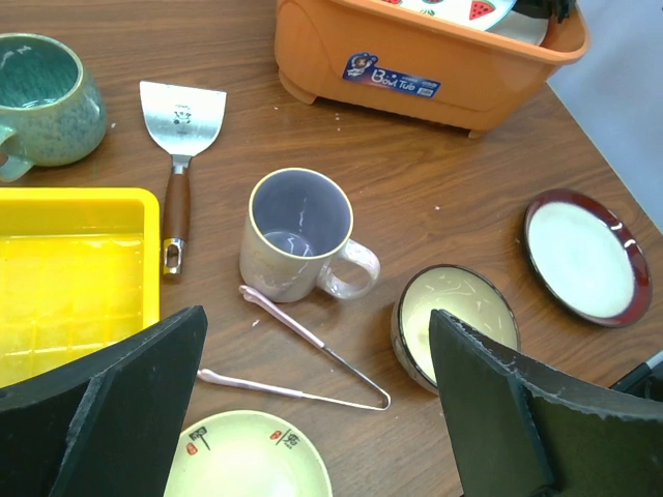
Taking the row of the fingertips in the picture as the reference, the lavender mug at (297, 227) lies above it.
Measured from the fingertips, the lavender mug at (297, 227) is 271 millimeters away.
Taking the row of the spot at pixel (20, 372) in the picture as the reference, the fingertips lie above it.
